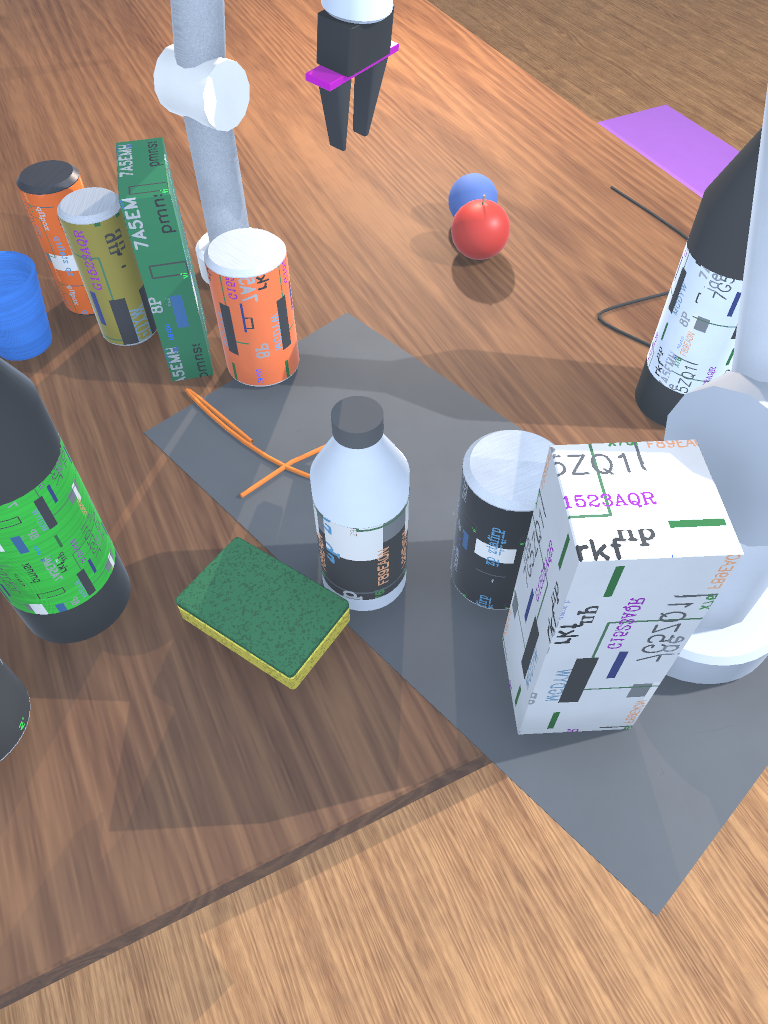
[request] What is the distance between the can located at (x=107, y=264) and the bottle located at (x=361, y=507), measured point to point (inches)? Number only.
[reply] 14.4
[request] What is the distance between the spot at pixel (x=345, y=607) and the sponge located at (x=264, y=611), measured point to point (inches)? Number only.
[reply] 2.2
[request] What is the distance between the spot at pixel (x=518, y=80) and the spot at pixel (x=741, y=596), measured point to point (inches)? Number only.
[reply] 35.4
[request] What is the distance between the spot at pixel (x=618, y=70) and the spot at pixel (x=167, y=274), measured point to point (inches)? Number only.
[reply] 108.3
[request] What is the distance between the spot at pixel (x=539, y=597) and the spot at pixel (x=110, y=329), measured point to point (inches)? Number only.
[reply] 19.6
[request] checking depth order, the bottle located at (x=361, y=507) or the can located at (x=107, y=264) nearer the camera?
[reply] bottle
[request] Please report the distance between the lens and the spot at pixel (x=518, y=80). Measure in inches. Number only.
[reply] 42.1
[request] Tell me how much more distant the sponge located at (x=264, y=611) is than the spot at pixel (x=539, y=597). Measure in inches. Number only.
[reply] 4.2
